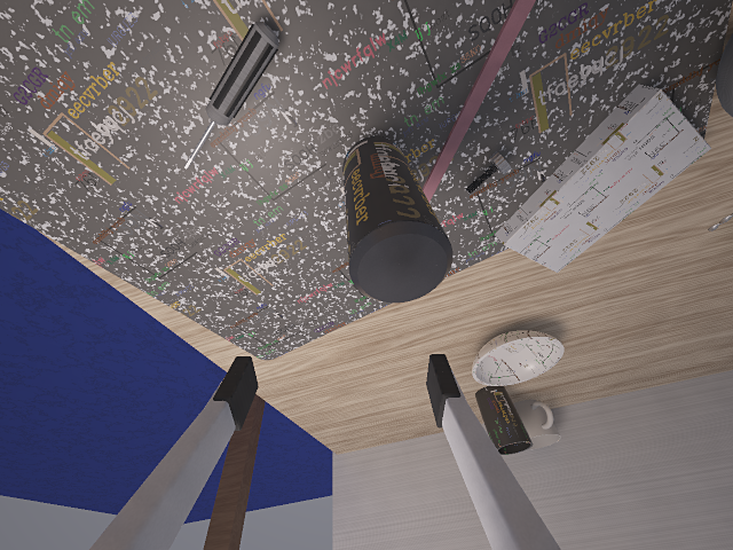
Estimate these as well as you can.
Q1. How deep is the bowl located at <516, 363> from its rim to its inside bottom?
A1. about 3.0 centimeters

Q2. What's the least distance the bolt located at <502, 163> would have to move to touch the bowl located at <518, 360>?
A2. about 21.9 centimeters

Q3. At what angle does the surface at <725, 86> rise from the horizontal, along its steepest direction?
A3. about 76 degrees

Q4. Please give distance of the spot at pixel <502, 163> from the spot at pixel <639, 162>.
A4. about 11.6 centimeters

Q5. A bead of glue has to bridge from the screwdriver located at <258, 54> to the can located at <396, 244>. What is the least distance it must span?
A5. about 7.4 centimeters

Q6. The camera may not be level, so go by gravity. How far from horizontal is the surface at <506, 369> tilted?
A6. about 43 degrees

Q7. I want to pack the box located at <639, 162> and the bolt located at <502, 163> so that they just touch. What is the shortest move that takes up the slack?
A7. about 4.7 centimeters

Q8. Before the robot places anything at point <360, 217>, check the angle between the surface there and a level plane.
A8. about 90 degrees

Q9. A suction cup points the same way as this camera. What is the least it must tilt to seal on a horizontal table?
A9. about 42 degrees

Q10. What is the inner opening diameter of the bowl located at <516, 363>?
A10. about 11.9 centimeters

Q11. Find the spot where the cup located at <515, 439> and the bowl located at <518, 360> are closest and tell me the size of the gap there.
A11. about 7.0 centimeters

